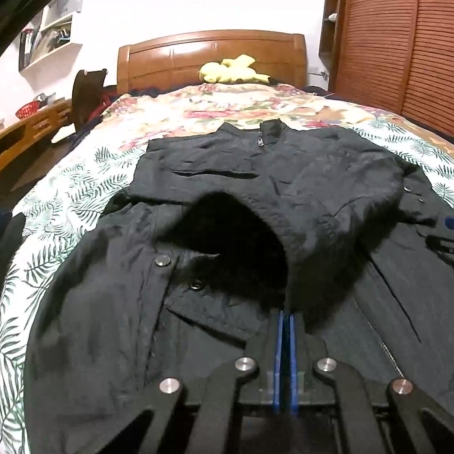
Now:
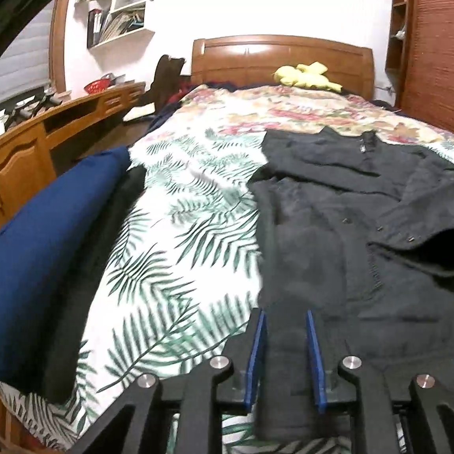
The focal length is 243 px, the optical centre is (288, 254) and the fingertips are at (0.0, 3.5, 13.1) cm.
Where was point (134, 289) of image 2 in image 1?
out of view
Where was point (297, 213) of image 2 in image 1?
[125, 254]
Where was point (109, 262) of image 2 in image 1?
out of view
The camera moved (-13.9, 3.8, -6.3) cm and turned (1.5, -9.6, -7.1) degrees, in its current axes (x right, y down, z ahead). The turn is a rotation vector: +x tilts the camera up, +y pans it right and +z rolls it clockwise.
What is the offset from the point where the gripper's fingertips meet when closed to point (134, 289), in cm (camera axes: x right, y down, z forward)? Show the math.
Match in image 1: out of view, so can't triangulate
Depth ≈ 19.0 cm
Right of the camera ≈ -14.1 cm
Down from the camera ≈ 3.3 cm
Offset = (right, down, depth) - fingertips = (-14.1, 3.3, 19.0) - (0.0, 3.5, 13.1) = (-14.1, -0.2, 5.9) cm
Between the fingers? no
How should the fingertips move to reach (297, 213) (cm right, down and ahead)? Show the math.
Match in image 1: (125, 254)
Lens distortion: too large to triangulate
Depth ≈ 26.6 cm
Right of the camera = (x - centre x) × depth / focal length = (297 - 288) × 26.6 / 243 = 1.0 cm
Down from the camera = (y - centre y) × depth / focal length = (213 - 254) × 26.6 / 243 = -4.5 cm
Offset = (right, down, depth) - fingertips = (1.0, -4.5, 26.6) - (0.0, 3.5, 13.1) = (1.0, -8.0, 13.5) cm
Between the fingers? no
